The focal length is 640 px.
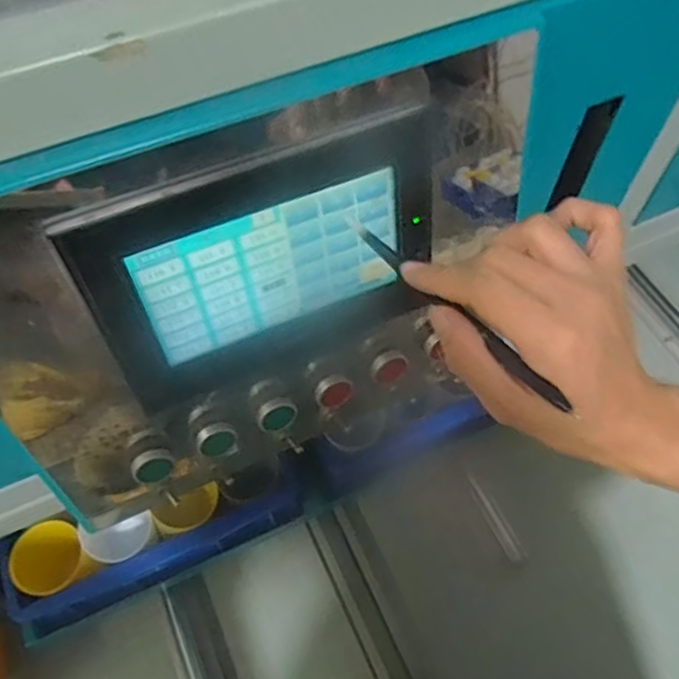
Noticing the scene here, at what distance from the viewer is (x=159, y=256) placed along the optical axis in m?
0.331

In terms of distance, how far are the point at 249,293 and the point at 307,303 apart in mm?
42

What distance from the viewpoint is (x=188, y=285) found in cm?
35.1

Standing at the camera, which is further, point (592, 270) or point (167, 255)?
point (167, 255)

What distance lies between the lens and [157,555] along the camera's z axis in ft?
1.961

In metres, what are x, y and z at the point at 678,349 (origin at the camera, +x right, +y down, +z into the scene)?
(0.450, 0.014, 0.844)

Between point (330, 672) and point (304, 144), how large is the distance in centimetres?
54.9

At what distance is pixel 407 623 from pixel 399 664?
40mm

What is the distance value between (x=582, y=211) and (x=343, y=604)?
1.725 feet

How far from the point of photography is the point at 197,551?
0.622 meters

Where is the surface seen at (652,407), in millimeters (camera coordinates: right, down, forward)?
(147, 32, 300)

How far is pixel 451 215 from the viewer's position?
41.3 centimetres

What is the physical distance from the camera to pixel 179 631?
2.169 ft

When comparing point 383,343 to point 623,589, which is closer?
point 383,343

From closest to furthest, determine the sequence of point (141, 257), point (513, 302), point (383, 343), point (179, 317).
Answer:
point (513, 302)
point (141, 257)
point (179, 317)
point (383, 343)

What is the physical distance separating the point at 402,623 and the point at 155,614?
0.265 meters

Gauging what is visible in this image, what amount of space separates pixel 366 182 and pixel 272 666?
1.762 feet

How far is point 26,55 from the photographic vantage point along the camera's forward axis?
0.875ft

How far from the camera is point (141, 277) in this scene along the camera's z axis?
13.13 inches

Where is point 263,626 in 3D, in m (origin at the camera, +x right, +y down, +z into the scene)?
(-0.082, 0.309, 0.686)

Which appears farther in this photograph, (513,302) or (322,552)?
(322,552)

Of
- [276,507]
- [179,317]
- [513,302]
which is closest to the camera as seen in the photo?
[513,302]

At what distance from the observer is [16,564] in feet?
1.860
